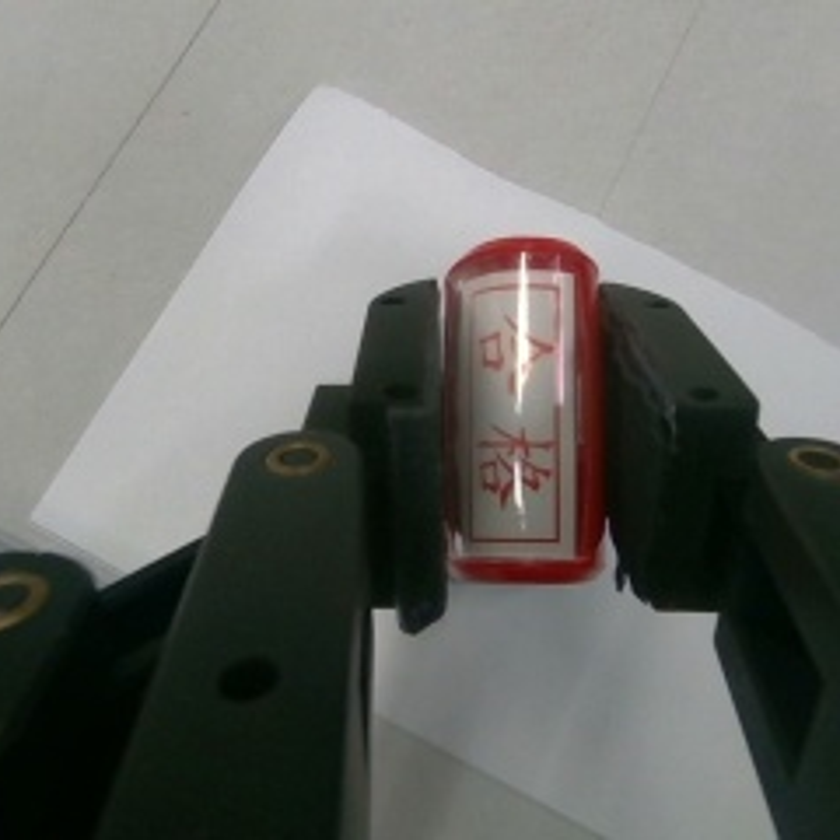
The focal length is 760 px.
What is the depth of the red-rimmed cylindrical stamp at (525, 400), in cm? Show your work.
Actual size ≈ 4.6 cm
Endpoints: (525, 239), (525, 579)
Size in pixels = 579 - 239 = 340 px
Distance = focal length · actual size / size in pixels = 760 · 4.6 / 340 = 10.3 cm
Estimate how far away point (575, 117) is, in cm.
16.0
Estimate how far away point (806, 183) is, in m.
0.16
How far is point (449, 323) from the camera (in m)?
0.11
